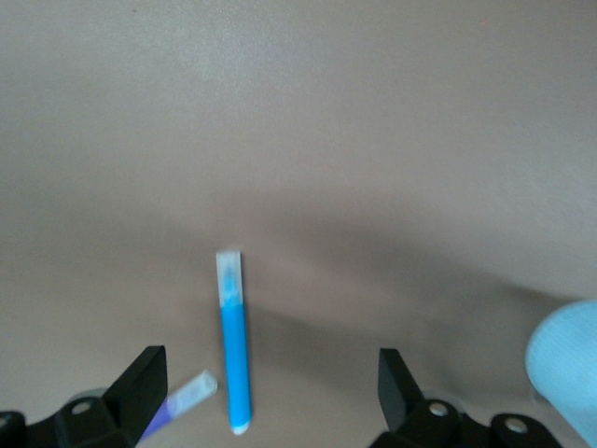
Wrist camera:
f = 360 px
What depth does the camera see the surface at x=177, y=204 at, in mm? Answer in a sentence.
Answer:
Along the camera's viewing axis, the surface at x=177, y=204 is 231 millimeters out.
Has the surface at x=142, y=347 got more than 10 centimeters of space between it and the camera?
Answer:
yes
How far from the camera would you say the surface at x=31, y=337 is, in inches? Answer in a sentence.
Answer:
From the lens, the surface at x=31, y=337 is about 10.1 inches away.
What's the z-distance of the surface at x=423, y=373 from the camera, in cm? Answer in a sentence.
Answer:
Seen from the camera, the surface at x=423, y=373 lies at a depth of 25.0 centimeters.
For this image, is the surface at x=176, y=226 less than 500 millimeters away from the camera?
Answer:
yes
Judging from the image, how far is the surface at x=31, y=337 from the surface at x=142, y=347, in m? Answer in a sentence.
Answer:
A straight line from the surface at x=31, y=337 to the surface at x=142, y=347 would be 0.081 meters long.
